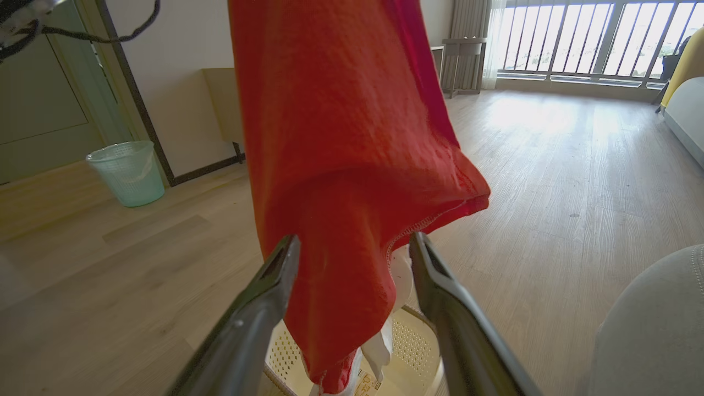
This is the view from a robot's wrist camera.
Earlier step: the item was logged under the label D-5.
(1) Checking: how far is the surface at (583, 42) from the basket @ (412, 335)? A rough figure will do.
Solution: 3486 mm
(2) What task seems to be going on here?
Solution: Moving a red cloth at a laundry basket
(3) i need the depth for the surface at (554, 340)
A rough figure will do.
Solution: 573 mm
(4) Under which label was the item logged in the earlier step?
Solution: The item was logged under the label D-5.
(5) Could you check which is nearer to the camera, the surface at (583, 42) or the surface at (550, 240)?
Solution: the surface at (550, 240)
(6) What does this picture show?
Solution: A red cloth hangs between two dark gripper fingers above a cream perforated basket in a room with a wood-look floor and a railed window.
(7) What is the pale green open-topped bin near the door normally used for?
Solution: Holding trash
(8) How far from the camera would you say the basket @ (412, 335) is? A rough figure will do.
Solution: 468 mm
